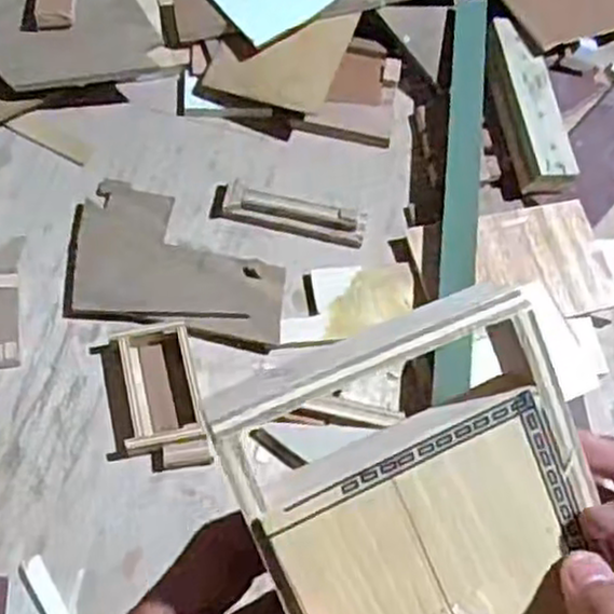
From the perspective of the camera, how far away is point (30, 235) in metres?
0.830

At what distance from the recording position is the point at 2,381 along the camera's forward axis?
2.505ft

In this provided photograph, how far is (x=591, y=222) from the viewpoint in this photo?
91.9 cm

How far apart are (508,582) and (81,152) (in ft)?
2.393

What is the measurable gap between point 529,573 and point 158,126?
2.412ft

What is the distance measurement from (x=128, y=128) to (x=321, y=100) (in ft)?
0.713

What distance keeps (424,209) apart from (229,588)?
628 mm

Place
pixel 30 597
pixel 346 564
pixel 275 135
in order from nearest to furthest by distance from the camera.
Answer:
pixel 346 564 < pixel 30 597 < pixel 275 135

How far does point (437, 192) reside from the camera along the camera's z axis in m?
0.886

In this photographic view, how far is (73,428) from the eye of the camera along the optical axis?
759 mm

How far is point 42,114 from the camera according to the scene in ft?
2.937

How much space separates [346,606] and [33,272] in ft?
2.074

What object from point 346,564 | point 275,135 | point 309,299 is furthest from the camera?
point 275,135

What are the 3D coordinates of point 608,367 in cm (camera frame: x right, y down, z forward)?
(31.2, 6.3, 84.1)

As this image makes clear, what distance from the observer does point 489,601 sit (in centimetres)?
27.7

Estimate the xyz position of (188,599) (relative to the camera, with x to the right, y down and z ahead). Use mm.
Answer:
(-45, 111, 302)

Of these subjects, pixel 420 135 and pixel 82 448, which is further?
pixel 420 135

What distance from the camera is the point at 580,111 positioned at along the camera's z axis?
984 millimetres

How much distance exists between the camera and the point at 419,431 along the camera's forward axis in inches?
10.89

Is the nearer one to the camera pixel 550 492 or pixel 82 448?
pixel 550 492

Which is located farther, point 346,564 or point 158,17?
point 158,17

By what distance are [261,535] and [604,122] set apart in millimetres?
865

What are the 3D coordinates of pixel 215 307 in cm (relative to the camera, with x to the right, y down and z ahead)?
(-9.5, 0.0, 82.7)
